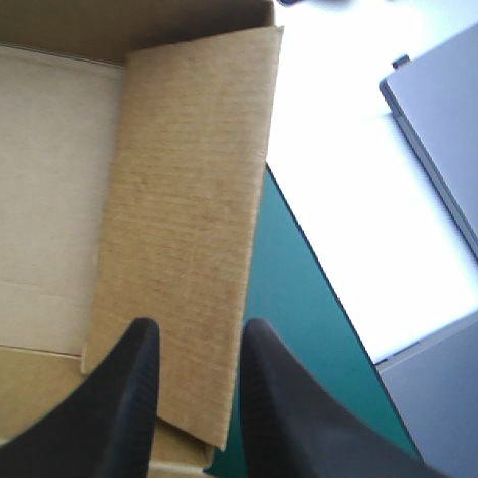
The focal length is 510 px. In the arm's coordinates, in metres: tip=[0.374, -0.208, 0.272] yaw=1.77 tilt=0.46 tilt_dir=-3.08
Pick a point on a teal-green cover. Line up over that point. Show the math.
Teal-green cover: pixel (290, 291)
Going straight down, the gripper lands at: (174, 302)
Offset right in the picture ≈ 0.075 m
Offset up in the picture ≈ 0.008 m
Picture right, in the arm's axes = (cos(yaw), sin(yaw)) = (cos(1.77), sin(1.77)) = (-0.198, 0.980)
Picture up, in the arm's axes = (-sin(yaw), cos(yaw)) = (-0.980, -0.198)
Move = offset right × picture right + offset up × picture up = 0.075 × (-0.198, 0.980) + 0.008 × (-0.980, -0.198) = (-0.023, 0.072) m
Target = tip + move = (0.374, -0.208) + (-0.023, 0.072) = (0.351, -0.136) m
Distance to move = √((-0.023)² + 0.072²) = 0.076 m
Lined up already (within 0.02 m)? 0.076 ≥ 0.02, so no
